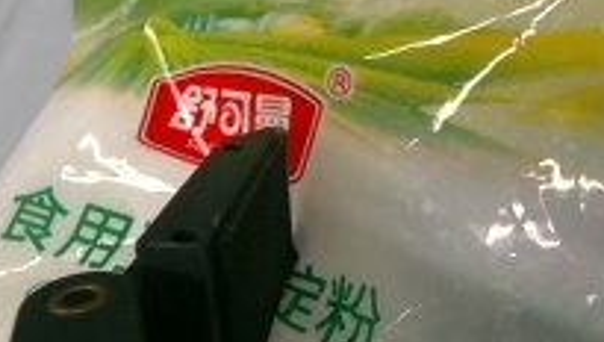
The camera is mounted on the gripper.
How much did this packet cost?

The photo doesn't show a price, so I can't tell what it cost.

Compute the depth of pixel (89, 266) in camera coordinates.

10.3 cm

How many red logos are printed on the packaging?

Just one.

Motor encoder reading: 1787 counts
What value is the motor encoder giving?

1787 counts.

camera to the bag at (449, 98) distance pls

8.0 cm

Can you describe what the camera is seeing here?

A shiny plastic bag fills most of the view, with a red logo, large green Chinese characters and a green and yellow landscape design. A black gripper part reaches in from the bottom and covers some of the printing. Bright reflections show on the wrinkled plastic.

